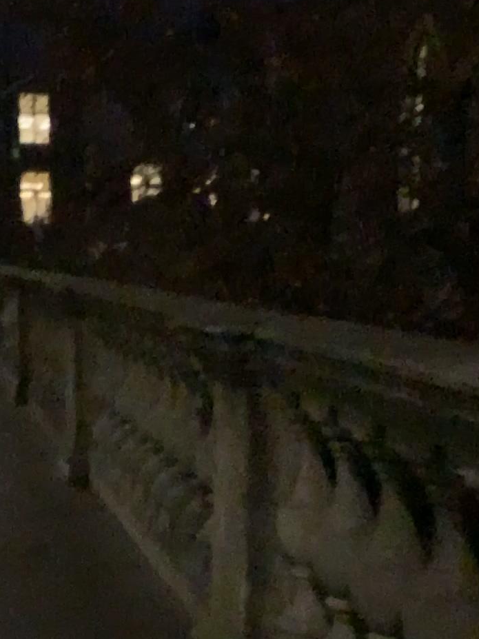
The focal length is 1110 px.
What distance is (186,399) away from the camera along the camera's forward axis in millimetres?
4079

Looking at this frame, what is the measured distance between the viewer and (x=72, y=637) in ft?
11.4

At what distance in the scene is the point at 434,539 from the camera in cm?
214

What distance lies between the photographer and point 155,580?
3.96m

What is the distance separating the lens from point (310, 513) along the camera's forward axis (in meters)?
2.66

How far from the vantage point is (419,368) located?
1.81m
